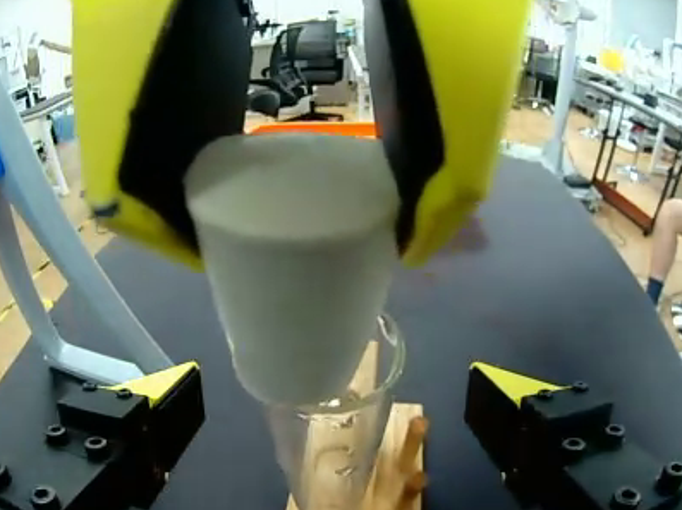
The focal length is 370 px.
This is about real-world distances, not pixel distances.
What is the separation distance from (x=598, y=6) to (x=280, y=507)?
594.8 centimetres

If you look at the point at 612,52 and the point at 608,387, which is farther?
the point at 612,52

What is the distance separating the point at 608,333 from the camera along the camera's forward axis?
0.953 ft

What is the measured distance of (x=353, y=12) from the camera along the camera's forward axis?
161.32 inches

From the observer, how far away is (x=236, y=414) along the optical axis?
249mm

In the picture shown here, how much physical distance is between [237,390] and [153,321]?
12.2cm

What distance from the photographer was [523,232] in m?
0.43

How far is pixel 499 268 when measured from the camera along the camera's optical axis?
0.38m

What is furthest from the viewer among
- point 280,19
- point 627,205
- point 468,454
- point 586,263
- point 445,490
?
point 280,19

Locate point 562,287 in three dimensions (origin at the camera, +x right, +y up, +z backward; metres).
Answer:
(0.244, -0.039, -0.349)

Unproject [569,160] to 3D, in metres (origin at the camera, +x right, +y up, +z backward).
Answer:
(1.635, 0.649, -2.170)

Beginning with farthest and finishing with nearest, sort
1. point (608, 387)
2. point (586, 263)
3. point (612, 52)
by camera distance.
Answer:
1. point (612, 52)
2. point (586, 263)
3. point (608, 387)

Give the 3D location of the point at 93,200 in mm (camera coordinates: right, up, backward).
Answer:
(-54, 11, -66)

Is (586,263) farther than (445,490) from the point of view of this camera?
Yes

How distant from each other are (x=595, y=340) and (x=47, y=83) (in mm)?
5650

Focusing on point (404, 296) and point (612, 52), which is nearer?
point (404, 296)

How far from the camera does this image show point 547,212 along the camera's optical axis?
0.47 m

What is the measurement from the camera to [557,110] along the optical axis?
191.7 cm

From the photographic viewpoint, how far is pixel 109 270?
0.38 metres

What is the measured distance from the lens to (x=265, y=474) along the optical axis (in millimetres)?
211

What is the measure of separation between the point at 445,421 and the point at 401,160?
234 mm

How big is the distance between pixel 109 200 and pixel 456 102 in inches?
2.87

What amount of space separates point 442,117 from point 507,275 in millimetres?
349
